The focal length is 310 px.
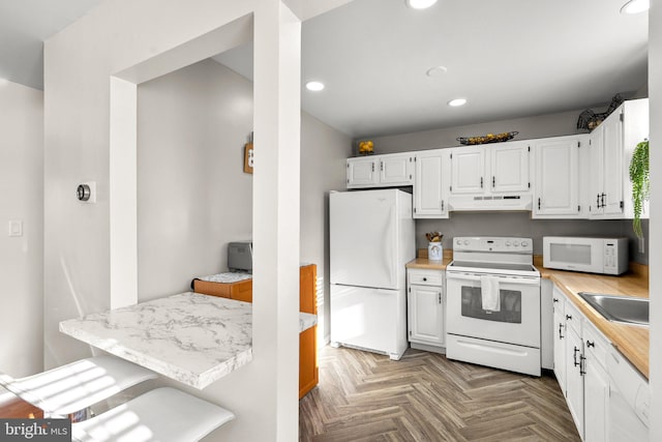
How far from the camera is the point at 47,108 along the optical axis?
1.79 m

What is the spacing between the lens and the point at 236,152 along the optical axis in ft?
7.73

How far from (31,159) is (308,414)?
102 inches

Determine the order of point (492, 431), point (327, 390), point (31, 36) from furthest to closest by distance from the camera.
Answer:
point (327, 390)
point (492, 431)
point (31, 36)

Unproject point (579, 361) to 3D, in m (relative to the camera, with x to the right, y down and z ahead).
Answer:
(1.44, 0.82, 1.81)

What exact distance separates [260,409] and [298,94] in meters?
1.12

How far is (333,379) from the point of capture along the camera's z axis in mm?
2723

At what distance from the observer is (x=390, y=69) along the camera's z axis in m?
2.23

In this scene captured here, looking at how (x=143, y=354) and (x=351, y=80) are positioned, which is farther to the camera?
(x=351, y=80)

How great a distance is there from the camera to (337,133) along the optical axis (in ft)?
12.2

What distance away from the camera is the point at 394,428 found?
82.0 inches

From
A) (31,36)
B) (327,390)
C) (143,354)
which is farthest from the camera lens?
(327,390)

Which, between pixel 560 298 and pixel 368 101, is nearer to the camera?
pixel 560 298

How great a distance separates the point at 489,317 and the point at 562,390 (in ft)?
2.32

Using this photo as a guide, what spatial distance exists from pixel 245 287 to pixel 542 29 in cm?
227

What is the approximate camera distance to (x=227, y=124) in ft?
7.45

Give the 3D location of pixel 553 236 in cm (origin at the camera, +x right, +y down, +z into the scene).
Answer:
(218, 15, 304)

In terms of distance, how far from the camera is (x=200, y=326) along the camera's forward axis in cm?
128

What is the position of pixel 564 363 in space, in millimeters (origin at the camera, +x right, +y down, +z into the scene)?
(1657, 1014, 2213)

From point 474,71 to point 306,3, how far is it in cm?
168

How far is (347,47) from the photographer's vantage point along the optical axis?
1.94 metres

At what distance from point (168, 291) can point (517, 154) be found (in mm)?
3224
